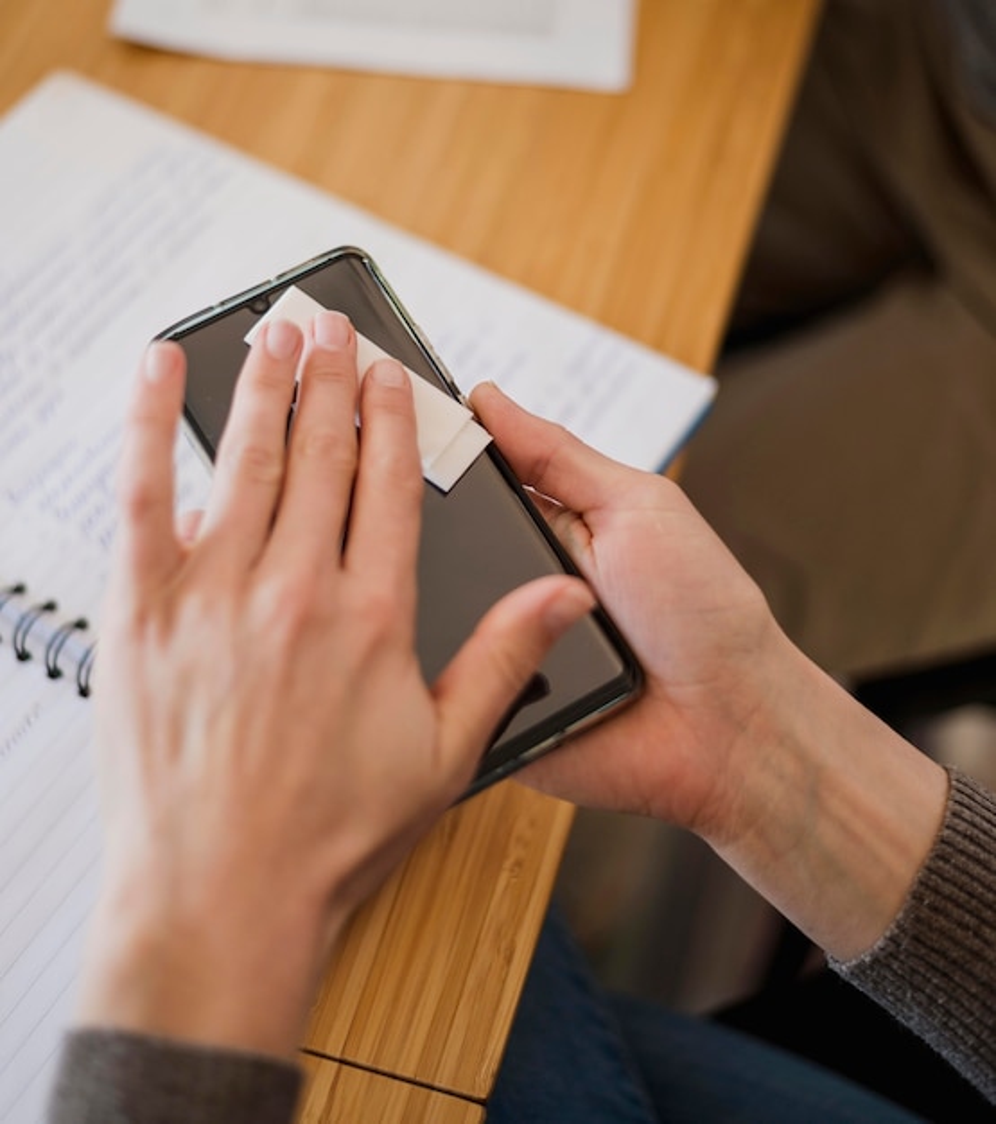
camera depth of the surface at (462, 961) (centimetres) = 41.5
line length the white wipe at (431, 403) to the smartphone at (454, 521) (centimetres) = 3.4
farther object (the surface at (691, 148) | the white wipe) = surface at (691, 148)
